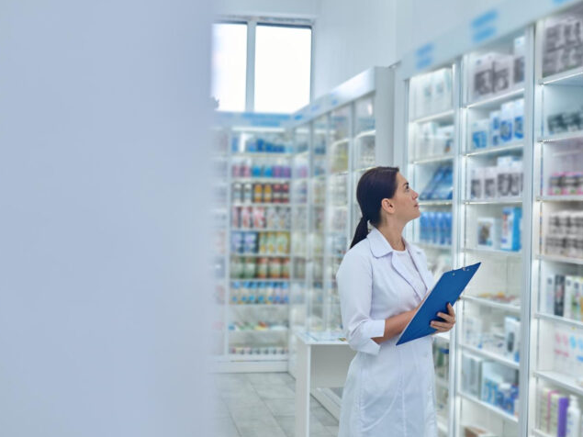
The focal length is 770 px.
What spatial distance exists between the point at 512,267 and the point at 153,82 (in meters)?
3.91

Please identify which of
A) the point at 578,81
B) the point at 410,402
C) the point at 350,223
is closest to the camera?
the point at 410,402

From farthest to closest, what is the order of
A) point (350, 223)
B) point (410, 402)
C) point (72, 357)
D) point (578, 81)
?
point (350, 223), point (578, 81), point (410, 402), point (72, 357)

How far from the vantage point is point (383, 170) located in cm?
302

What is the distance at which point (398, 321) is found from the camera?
108 inches

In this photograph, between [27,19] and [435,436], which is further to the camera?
[435,436]

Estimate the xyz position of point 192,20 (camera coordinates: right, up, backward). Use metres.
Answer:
(-0.09, 0.19, -0.73)

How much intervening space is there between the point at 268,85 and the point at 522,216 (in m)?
6.79

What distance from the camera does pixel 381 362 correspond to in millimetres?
2777

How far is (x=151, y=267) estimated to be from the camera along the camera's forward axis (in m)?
0.72

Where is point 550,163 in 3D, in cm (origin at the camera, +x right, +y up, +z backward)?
(130, 27, -387)

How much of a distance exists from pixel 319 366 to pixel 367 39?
11.8ft

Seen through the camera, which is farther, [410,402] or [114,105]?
[410,402]

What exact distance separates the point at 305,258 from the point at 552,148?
5523 millimetres

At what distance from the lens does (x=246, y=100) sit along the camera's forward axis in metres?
10.2

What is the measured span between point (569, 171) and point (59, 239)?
11.1ft

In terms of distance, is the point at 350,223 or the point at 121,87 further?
the point at 350,223

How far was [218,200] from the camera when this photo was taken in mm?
722

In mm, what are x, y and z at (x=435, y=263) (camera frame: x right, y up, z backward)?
(1015, -319, -5440)

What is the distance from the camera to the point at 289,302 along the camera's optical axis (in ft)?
31.7

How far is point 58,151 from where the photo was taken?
2.37 ft

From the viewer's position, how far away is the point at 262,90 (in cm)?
1038

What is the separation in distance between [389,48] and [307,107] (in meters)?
2.15
